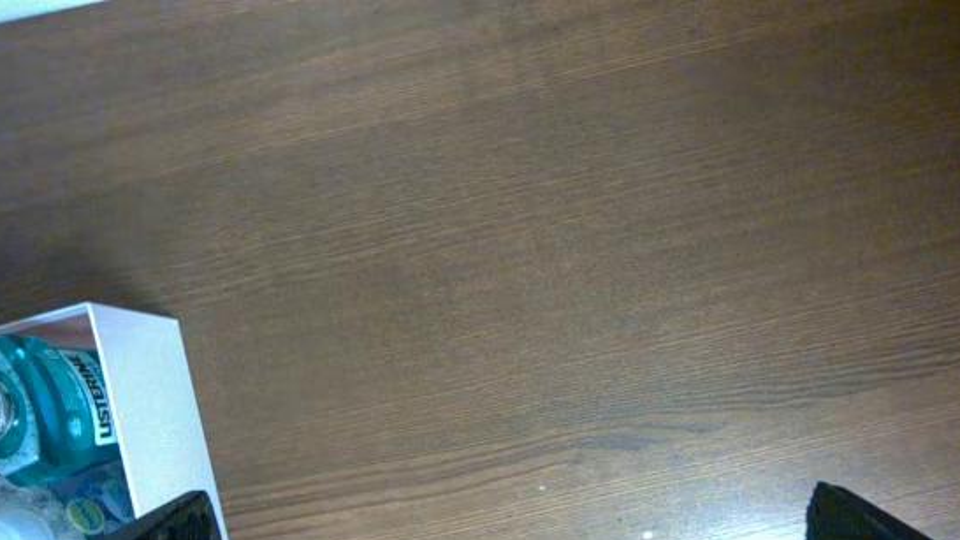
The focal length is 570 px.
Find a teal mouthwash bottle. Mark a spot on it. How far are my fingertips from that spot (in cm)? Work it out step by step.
Where the fingertips would meet: at (491, 524), depth ≈ 9.5 cm
Teal mouthwash bottle: at (23, 410), depth ≈ 27.7 cm
Ahead = object depth - fingertip depth = 27.7 - 9.5 = 18.2 cm
Right of the fingertips ≈ -23.0 cm
Down from the fingertips ≈ 1.2 cm
Distance = √(ahead² + right² + down²) = √(18.2² + (-23.0)² + 1.2²) = 29.4 cm
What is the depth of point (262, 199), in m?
0.421
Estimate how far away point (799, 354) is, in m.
0.409
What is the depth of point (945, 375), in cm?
40.7
